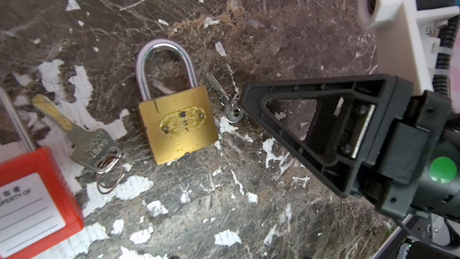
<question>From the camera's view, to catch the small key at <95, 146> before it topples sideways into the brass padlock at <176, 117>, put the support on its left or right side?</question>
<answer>Right</answer>
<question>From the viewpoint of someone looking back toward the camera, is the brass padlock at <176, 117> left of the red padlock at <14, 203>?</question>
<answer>Yes</answer>
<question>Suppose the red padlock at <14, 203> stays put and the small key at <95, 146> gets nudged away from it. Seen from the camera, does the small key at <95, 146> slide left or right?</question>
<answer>Right</answer>
